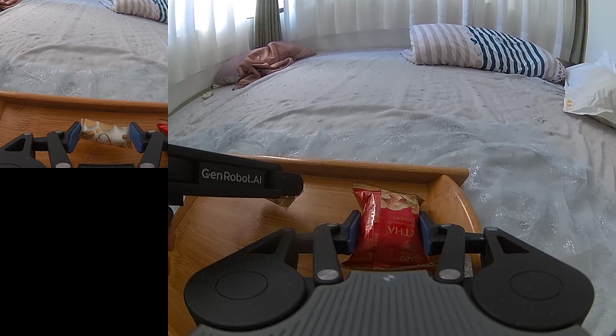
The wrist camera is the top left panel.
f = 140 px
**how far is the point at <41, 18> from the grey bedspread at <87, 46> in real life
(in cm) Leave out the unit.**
32.7

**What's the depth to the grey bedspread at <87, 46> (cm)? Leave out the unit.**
35.8

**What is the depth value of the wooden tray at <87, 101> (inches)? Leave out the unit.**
7.8

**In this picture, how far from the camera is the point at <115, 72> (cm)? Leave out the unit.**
29.3

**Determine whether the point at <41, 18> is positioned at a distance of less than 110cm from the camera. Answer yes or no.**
Yes.

